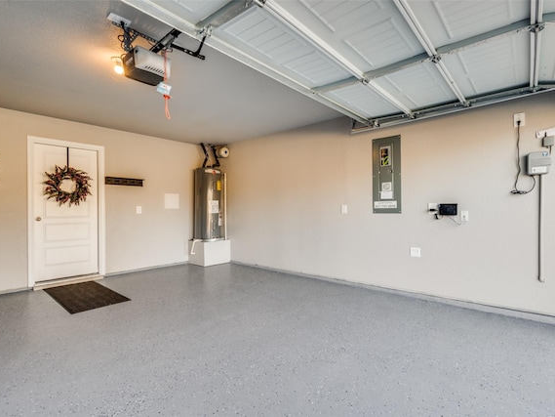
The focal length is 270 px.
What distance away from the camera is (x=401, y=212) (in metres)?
3.56

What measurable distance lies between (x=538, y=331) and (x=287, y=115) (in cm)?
379

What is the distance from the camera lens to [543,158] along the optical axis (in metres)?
2.57

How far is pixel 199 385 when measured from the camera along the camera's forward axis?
1.83m

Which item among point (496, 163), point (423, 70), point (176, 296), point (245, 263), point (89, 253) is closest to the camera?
point (423, 70)

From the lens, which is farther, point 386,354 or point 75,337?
point 75,337

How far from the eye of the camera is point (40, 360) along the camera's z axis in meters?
2.20

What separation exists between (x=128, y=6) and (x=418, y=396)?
3.18 meters

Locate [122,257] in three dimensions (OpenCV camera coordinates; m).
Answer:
(-2.77, 0.88, 5.04)

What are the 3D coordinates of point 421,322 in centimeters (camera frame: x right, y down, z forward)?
(147, 116, 269)

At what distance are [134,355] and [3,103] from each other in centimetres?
385

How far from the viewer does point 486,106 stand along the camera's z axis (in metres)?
2.90

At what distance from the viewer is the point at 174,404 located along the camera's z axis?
1655mm

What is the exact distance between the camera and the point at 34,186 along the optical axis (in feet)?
13.8

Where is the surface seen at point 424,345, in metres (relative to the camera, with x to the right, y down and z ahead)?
(1.25, 1.16, 2.25)

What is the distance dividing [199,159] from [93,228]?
242 cm

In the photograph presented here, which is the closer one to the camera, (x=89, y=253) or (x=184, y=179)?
(x=89, y=253)

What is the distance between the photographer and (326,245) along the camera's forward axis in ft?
14.4

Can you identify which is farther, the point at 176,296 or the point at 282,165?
the point at 282,165

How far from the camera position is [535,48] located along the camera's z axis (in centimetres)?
181

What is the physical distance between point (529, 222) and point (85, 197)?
6.09 metres

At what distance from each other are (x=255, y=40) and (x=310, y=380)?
2.34m

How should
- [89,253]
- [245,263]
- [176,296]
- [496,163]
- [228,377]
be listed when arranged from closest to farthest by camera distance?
[228,377] → [496,163] → [176,296] → [89,253] → [245,263]
